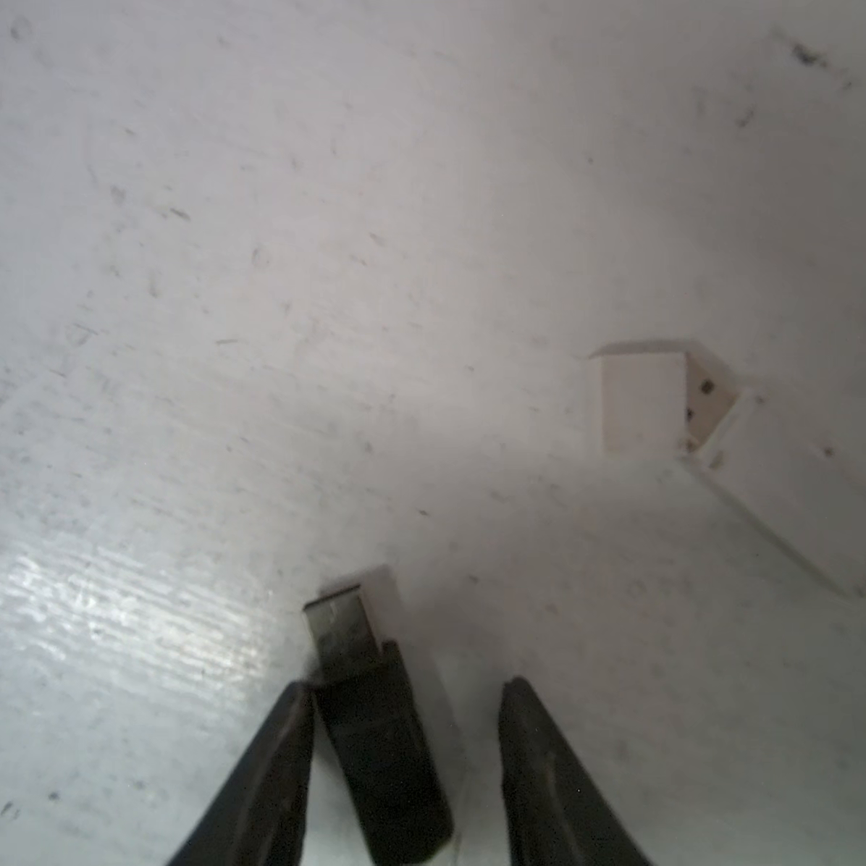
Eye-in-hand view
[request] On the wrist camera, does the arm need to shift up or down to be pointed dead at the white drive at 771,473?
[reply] up
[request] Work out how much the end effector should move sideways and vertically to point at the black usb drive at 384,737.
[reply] left by 0.5cm, down by 0.4cm
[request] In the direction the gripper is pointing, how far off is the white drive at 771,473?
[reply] about 1.5cm
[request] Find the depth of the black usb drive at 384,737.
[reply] about 9.4cm
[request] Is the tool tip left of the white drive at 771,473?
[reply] yes
